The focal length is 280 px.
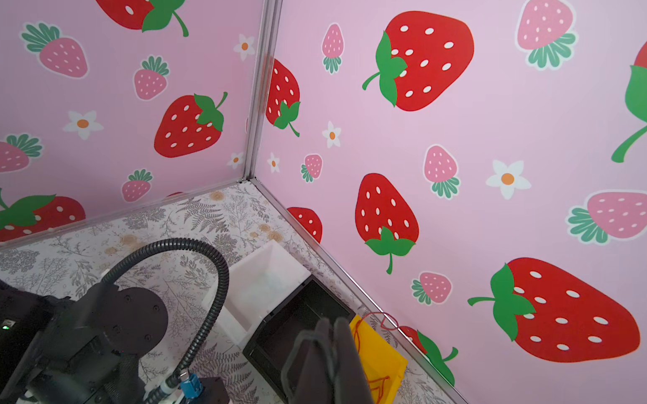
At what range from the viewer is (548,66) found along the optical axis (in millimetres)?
374

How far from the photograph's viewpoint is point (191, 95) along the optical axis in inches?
27.69

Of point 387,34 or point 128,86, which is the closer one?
point 387,34

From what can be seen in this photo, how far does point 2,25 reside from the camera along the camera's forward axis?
1.439ft

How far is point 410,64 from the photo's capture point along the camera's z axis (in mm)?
510

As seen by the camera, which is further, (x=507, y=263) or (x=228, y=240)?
(x=228, y=240)

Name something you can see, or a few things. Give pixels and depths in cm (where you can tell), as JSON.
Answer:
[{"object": "yellow bin", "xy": [388, 360], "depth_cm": 55.8}, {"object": "white bin", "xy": [267, 280], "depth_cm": 67.7}, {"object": "thin black cable", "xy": [313, 335]}]

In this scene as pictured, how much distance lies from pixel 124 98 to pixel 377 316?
2.433ft

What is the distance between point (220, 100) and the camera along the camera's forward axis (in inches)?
30.09

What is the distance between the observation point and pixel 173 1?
0.561 metres

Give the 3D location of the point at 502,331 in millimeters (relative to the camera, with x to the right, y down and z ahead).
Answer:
(331, 223, 529)

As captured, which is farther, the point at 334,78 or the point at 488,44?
the point at 334,78

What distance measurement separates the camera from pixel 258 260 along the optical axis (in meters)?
0.647

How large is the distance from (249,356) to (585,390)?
1.816 feet

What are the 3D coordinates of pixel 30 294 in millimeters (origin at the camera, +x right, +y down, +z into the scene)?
(-277, 81, 285)

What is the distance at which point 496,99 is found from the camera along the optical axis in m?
0.430

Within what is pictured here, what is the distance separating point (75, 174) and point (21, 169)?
8.2cm

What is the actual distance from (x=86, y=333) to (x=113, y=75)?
21.02 inches
